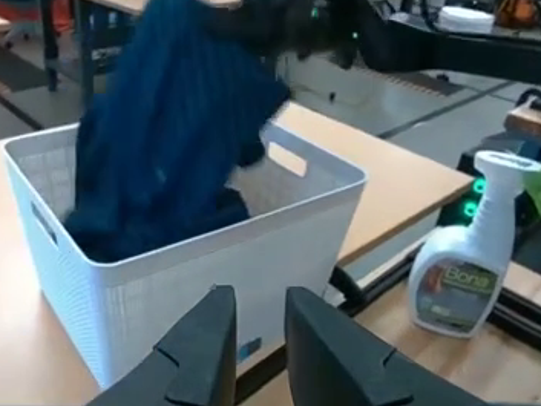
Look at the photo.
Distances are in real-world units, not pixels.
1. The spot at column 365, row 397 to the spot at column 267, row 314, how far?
55.3 cm
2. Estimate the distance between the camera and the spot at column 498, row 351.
69.9 cm
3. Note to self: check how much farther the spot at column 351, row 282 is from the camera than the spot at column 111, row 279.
29.1 cm
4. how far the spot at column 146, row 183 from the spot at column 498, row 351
52.8 cm
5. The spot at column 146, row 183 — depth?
51.5 cm
